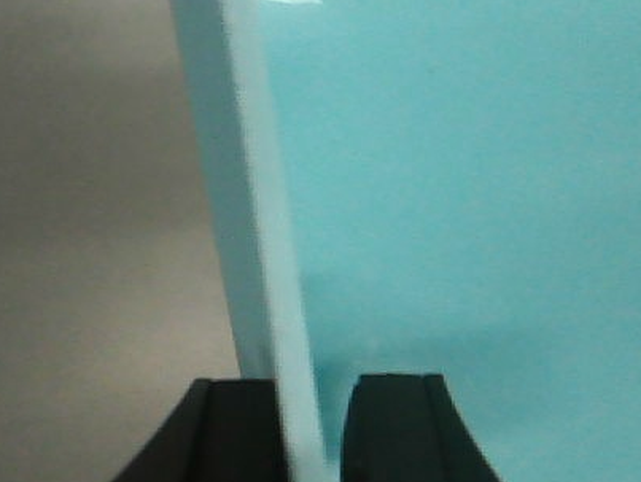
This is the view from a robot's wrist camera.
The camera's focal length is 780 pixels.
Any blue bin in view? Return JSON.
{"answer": true}
